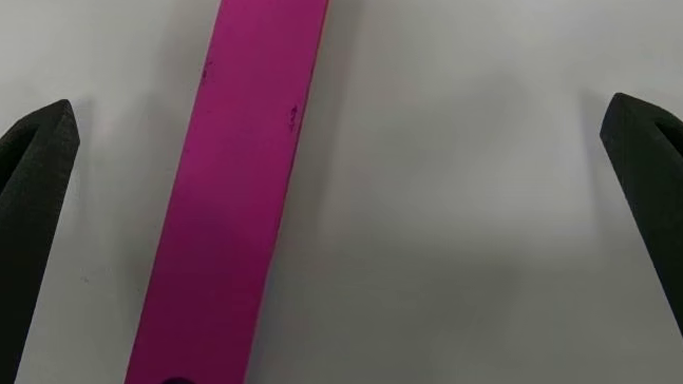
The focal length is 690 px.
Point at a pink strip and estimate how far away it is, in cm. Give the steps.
Pixel: (220, 232)
Opposite edges: (189, 123), (296, 147)
Size in pixels = sqrt((296 - 189)**2 + (147 - 123)**2) = 110 px
True size ~ 2.1 cm
Depth = focal length * true size / size in pixels = 690 * 2.1 / 110 = 13.2 cm
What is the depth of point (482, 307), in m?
0.133
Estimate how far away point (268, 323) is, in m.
0.133
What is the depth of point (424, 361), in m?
0.131
